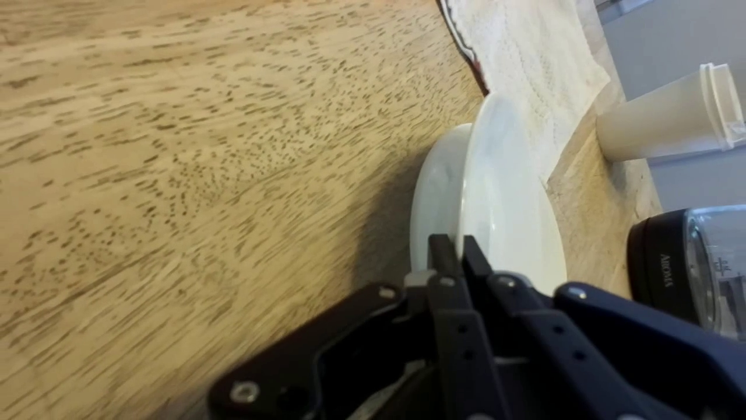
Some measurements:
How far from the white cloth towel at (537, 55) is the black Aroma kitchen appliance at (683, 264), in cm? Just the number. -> 25
